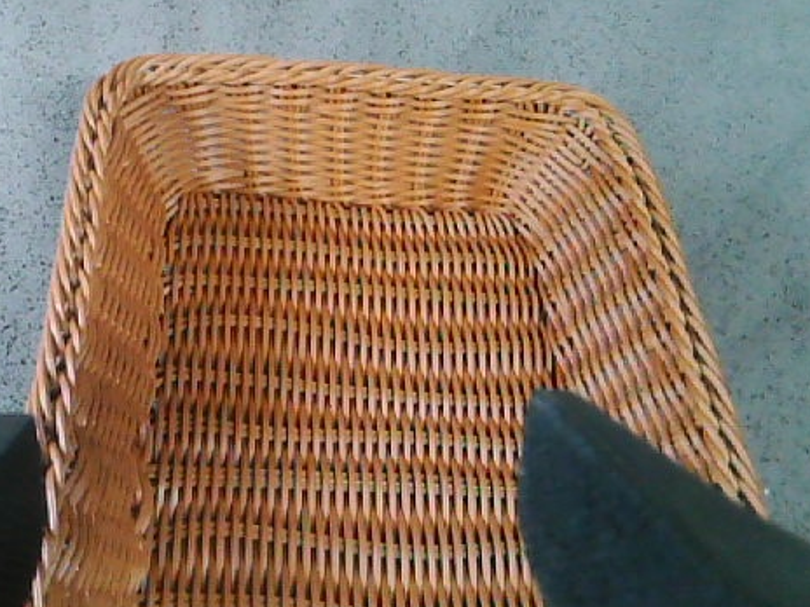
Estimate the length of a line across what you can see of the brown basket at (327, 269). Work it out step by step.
True size: about 24.4 cm
Edges: (37, 375), (720, 375)
Size in the image = 720 - 37 = 683 px
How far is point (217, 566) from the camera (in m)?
0.310
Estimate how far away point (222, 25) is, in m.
0.497
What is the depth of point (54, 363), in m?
0.289
